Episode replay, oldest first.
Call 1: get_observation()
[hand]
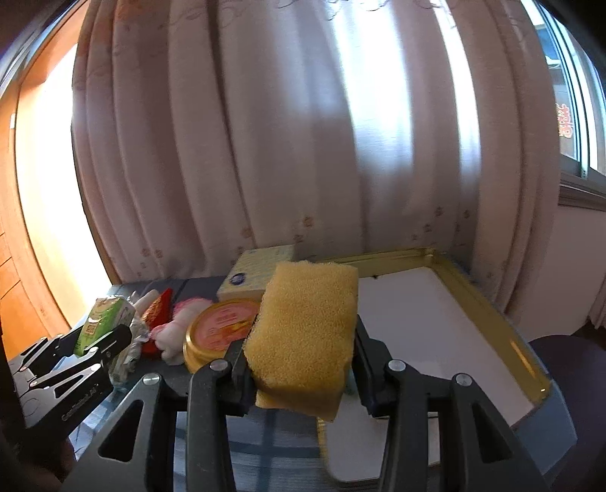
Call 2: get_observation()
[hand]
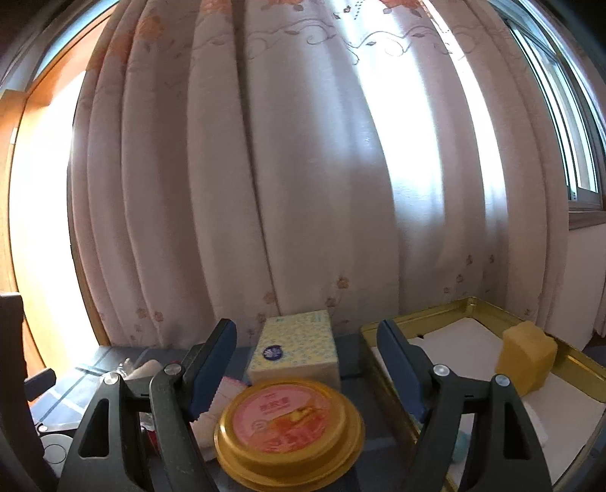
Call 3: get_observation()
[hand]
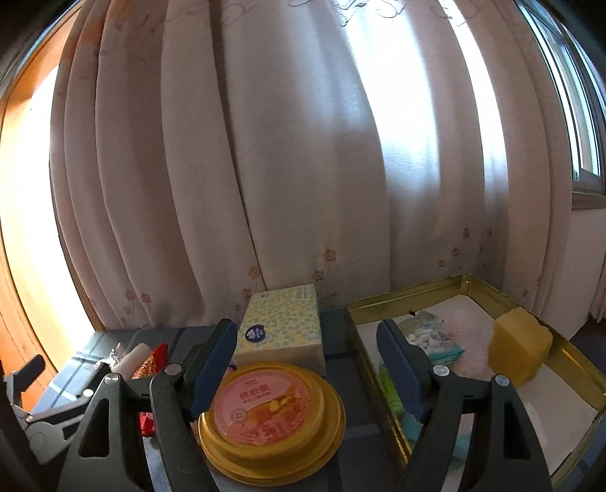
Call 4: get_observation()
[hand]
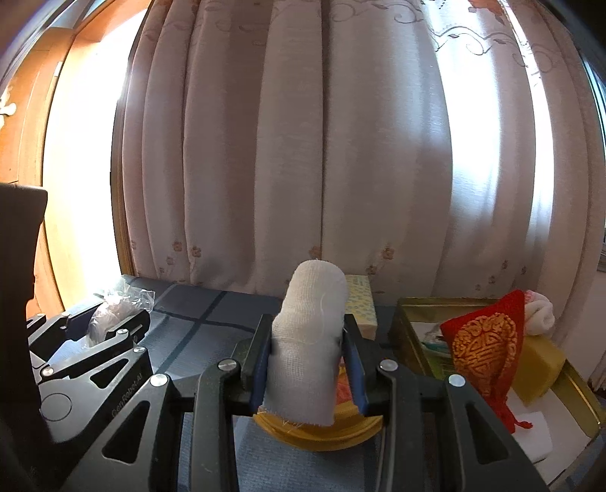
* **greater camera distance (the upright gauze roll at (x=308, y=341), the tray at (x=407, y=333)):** tray
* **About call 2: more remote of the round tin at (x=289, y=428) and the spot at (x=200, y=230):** spot at (x=200, y=230)
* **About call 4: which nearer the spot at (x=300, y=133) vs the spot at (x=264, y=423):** spot at (x=264, y=423)
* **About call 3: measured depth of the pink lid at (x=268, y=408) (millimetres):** 144
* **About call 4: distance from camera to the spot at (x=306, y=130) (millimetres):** 274
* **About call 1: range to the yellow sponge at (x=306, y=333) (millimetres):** 88
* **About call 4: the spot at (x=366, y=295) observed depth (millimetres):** 275
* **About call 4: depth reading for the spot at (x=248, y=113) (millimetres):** 273
